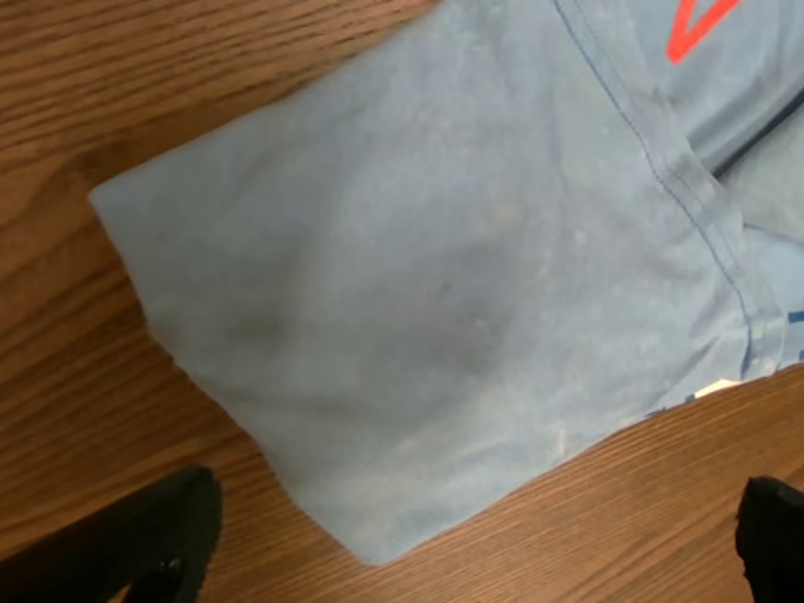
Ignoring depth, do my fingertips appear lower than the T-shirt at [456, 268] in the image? Yes.
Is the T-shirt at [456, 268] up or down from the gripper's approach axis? Down.
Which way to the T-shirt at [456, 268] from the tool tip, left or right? Left.
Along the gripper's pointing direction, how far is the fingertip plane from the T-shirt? ~6.0 inches.
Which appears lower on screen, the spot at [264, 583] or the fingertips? The spot at [264, 583].
